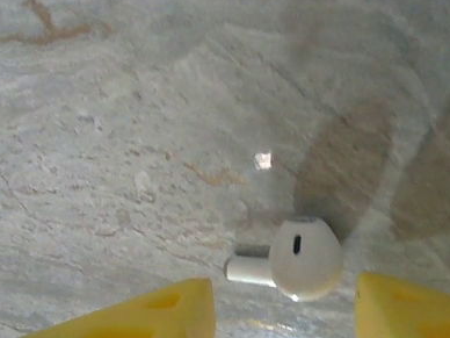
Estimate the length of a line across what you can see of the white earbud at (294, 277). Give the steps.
Physical size ≈ 1.4 cm
Opposite edges: (272, 243), (309, 300)
Size in pixels = √((309 - 272)² + (300 - 243)²) = 68 px
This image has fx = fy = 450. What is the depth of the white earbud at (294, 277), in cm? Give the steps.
Distance = focal length × physical size / size in pixels = 450 × 1.4 / 68 = 9.3 cm
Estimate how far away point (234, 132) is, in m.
0.094
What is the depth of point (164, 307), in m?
0.078
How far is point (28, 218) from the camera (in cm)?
14.2
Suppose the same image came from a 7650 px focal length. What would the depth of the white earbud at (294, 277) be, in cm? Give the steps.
Distance = focal length × physical size / size in pixels = 7650 × 1.4 / 68 = 157.5 cm
